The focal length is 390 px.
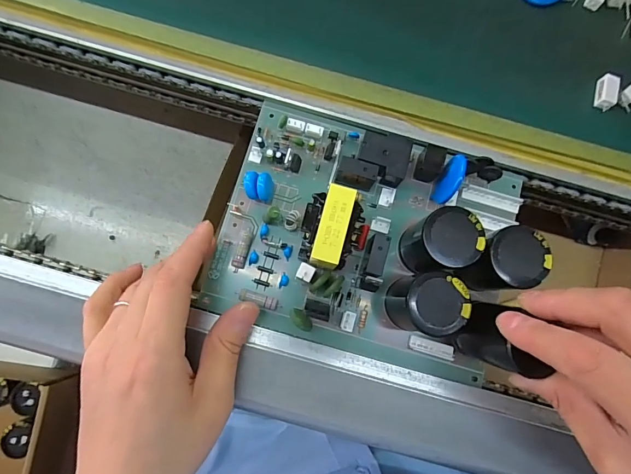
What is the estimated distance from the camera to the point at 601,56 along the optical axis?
28.4 centimetres

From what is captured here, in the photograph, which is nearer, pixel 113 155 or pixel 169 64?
pixel 169 64

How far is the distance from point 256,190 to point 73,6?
17.3 centimetres

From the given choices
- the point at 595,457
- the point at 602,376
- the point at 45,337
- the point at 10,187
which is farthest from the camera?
the point at 10,187

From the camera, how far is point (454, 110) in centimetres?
26.0

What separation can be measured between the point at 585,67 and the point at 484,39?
78mm

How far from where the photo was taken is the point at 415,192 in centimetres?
26.2

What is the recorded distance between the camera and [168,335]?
183mm

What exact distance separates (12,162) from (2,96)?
68 millimetres

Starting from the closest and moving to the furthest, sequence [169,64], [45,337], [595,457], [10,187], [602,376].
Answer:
[602,376]
[595,457]
[45,337]
[169,64]
[10,187]

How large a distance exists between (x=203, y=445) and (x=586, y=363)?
0.563 ft

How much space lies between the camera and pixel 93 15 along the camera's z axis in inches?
10.07

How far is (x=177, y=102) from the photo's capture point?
0.990ft

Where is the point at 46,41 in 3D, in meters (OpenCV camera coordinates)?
(-0.187, -0.136, 0.271)

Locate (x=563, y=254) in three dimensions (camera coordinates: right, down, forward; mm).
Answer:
(251, 17, 394)

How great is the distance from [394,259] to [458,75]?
0.444ft

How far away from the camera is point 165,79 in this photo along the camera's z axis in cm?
27.1

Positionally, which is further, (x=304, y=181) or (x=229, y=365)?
(x=304, y=181)

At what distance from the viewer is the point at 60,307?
232mm

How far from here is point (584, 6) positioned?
29.0 centimetres

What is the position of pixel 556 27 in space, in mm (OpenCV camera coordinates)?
(179, -155, 288)

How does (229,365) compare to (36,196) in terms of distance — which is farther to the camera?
(36,196)

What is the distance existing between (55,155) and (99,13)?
160 millimetres
